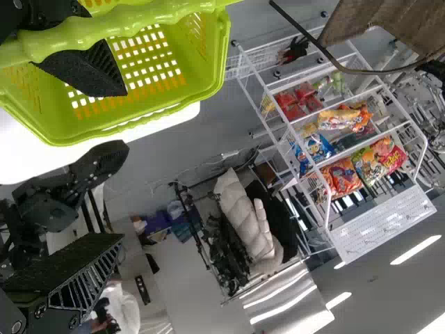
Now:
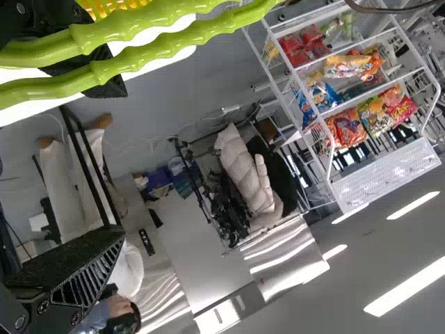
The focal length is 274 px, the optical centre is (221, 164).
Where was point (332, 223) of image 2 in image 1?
[334, 267]
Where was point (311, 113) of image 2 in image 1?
[307, 162]
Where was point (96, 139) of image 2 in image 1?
[98, 186]
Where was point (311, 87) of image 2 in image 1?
[306, 138]
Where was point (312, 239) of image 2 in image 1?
[314, 286]
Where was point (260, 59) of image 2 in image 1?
[257, 112]
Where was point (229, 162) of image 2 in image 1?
[229, 206]
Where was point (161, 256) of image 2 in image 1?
[157, 305]
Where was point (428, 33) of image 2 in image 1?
[413, 84]
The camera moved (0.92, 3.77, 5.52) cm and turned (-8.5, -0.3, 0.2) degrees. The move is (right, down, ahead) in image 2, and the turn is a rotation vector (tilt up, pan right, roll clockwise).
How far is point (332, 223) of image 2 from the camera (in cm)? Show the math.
Match in image 1: (334, 267)
Lens distortion: small
With the camera's turn undone = (334, 267) rotated by (8.5, 0.3, -0.2) degrees = (331, 223)
Disparity in x = 331 - 332 = -1 px, too small to triangulate
Estimated depth: about 758.7 cm
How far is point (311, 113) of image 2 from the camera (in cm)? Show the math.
Match in image 1: (307, 162)
Lens distortion: small
With the camera's turn undone = (307, 162) rotated by (8.5, 0.3, -0.2) degrees = (310, 121)
Disparity in y = 121 - 113 = 8 px, too small to triangulate
Estimated depth: about 150.9 cm
